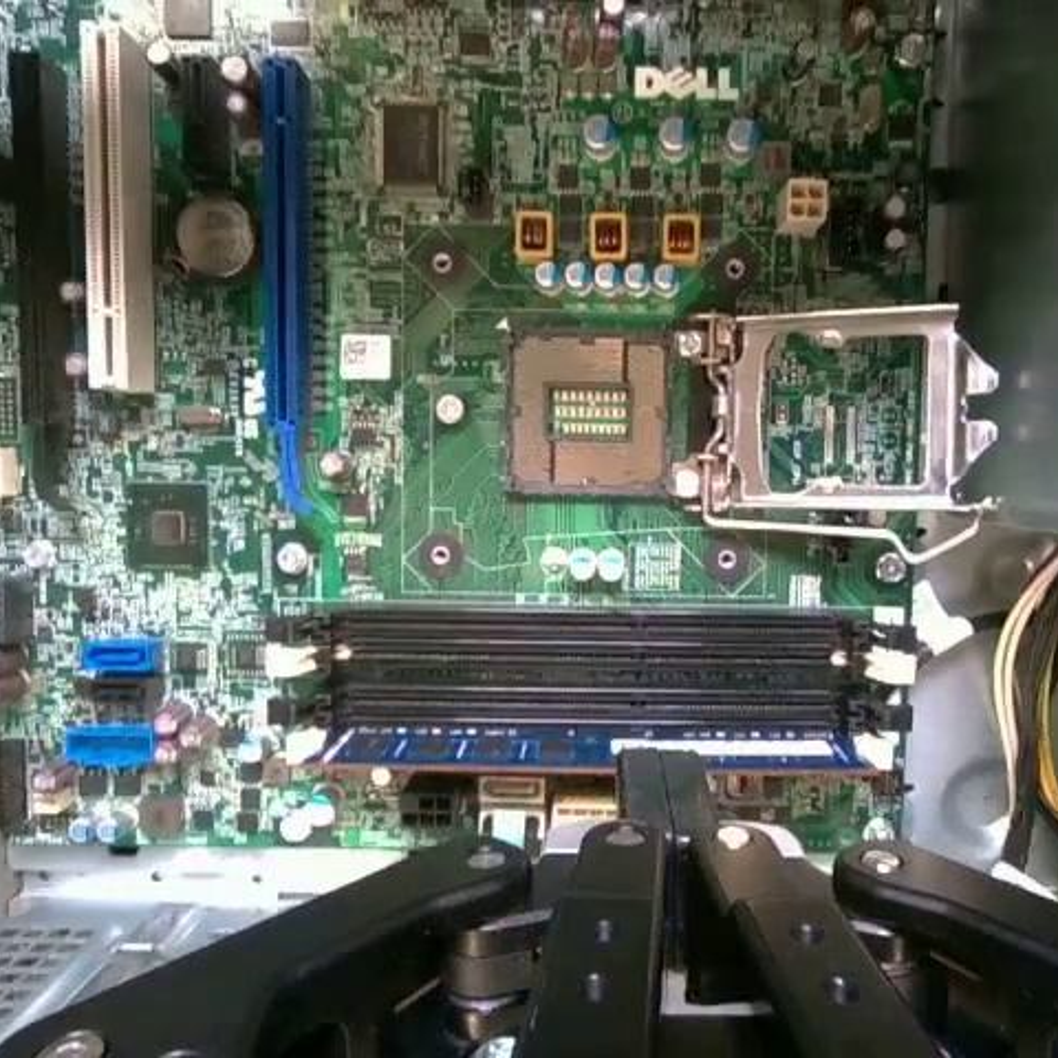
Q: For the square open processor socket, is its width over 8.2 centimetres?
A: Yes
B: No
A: B
